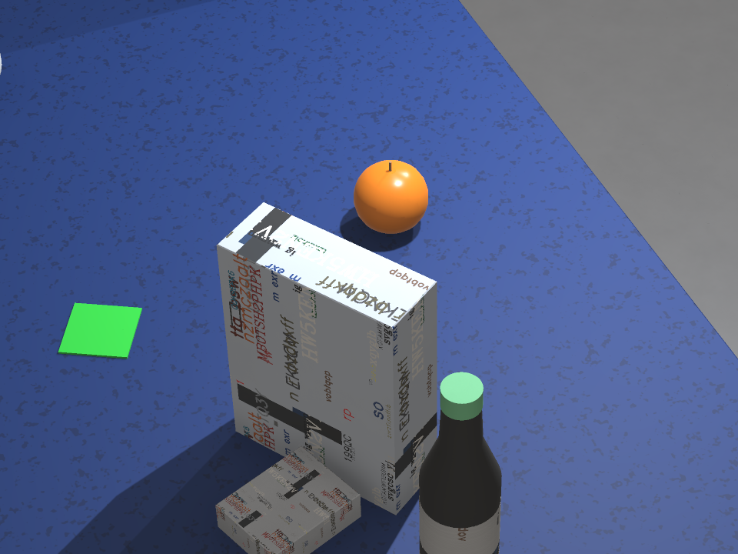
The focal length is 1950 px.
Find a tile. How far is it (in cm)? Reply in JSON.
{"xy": [100, 331], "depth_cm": 172.3}
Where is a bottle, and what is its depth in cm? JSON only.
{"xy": [460, 477], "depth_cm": 138.3}
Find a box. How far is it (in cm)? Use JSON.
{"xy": [330, 352], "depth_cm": 148.4}
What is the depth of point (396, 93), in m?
1.961
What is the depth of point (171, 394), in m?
1.669
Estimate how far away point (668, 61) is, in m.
3.225
